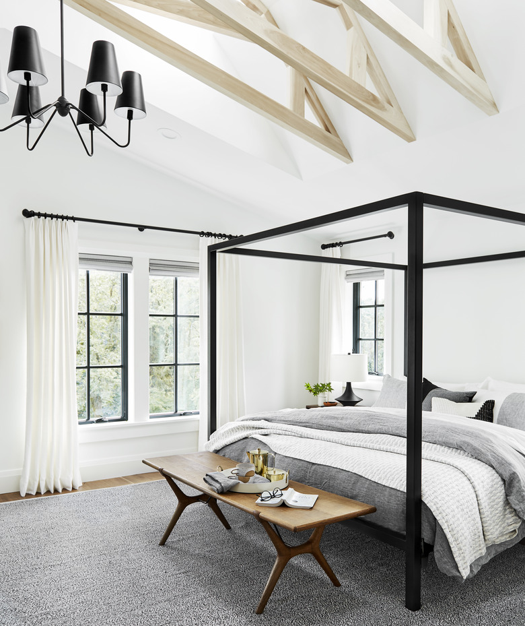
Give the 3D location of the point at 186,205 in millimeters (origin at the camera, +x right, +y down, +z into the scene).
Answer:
(-725, -1031, 5051)

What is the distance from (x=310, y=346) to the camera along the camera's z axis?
5852mm

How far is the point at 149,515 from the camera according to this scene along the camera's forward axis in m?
3.61

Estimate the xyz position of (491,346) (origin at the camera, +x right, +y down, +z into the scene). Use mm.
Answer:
(1870, 275, 4305)

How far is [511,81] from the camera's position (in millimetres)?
2857

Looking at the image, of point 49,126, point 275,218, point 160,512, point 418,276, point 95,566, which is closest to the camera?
point 418,276

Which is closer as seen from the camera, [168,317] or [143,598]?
[143,598]

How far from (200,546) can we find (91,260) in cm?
265

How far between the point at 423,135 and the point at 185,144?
1.82 m

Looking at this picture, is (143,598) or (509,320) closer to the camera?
(143,598)

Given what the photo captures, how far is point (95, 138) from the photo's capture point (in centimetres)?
455

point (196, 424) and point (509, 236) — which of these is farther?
point (196, 424)

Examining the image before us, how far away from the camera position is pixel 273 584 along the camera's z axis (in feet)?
7.54

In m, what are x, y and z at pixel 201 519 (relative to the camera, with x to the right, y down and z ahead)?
(-0.40, 1.35, 3.46)

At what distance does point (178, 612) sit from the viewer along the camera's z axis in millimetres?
2305

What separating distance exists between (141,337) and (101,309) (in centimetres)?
43

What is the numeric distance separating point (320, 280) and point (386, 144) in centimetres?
245

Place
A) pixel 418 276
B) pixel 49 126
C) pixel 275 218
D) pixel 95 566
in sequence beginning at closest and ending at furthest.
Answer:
pixel 418 276 → pixel 95 566 → pixel 49 126 → pixel 275 218

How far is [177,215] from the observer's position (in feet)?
16.4

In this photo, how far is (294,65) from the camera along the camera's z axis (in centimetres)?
281

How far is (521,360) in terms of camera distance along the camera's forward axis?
13.4 ft

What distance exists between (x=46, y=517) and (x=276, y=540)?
2.04m

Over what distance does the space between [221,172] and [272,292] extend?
58.6 inches
